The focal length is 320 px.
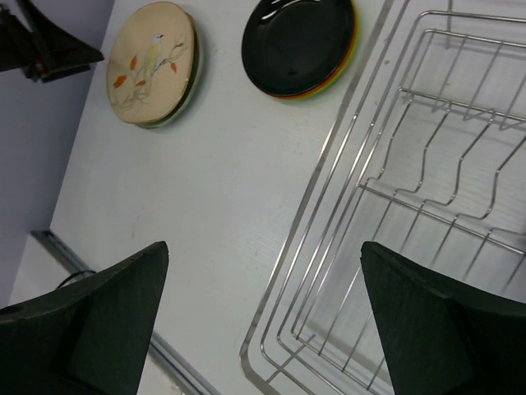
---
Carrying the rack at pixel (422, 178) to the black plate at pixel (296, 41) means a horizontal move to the left in the frame.
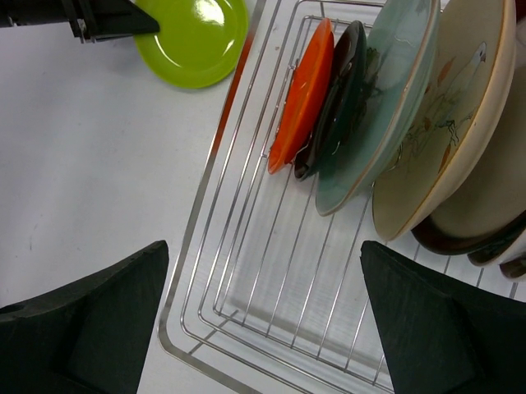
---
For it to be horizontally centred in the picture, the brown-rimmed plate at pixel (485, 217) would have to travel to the left.
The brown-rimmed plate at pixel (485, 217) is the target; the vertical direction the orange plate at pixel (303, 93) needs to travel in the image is down.
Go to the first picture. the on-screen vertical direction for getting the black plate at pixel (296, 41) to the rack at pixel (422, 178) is down
